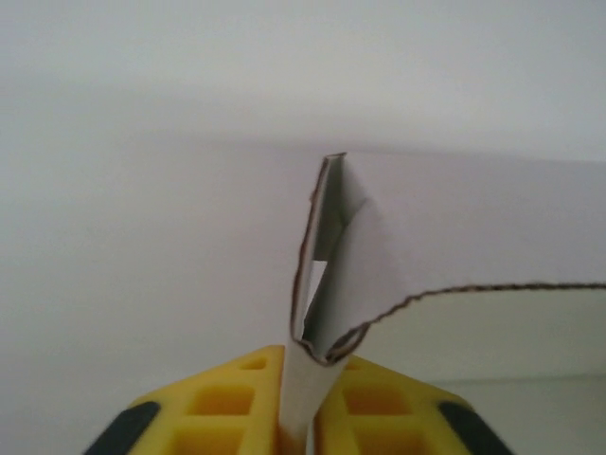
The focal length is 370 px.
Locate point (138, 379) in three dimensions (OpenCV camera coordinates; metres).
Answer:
(-0.083, 0.078, 0.189)

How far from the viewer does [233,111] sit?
0.265 m

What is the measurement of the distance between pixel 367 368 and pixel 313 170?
0.191m

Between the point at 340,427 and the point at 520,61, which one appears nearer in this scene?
the point at 340,427

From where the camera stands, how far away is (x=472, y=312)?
0.766 ft

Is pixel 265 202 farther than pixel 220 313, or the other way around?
pixel 265 202

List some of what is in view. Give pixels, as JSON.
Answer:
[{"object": "paper box", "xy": [454, 228]}]

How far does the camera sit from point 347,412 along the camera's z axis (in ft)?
0.202

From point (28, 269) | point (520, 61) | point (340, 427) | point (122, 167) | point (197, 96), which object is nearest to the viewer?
point (340, 427)

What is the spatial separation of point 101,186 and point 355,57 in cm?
21.9

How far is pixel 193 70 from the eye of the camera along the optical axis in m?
0.273

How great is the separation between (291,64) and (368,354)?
221 mm

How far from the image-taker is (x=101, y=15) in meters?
0.280

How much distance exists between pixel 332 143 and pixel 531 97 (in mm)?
198

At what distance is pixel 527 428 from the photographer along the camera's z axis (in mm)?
211

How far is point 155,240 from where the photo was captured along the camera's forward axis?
219 millimetres

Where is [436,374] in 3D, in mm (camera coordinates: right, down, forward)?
(80, 86, 216)

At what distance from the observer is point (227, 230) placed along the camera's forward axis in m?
0.229
